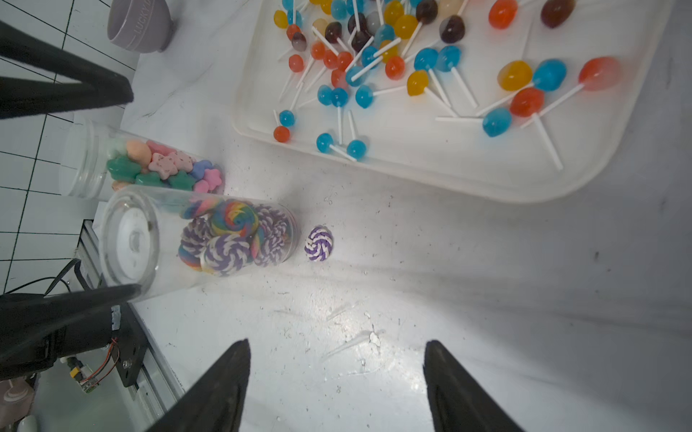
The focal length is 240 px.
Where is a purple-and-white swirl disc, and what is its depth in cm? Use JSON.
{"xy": [320, 240], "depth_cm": 20.0}
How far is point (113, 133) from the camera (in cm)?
21.5
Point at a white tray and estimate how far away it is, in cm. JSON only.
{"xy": [445, 155], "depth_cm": 15.8}
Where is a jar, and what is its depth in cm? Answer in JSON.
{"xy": [178, 239], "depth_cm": 12.7}
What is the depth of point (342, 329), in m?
0.185
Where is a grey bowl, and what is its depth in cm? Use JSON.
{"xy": [140, 23], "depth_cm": 36.7}
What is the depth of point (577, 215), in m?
0.123
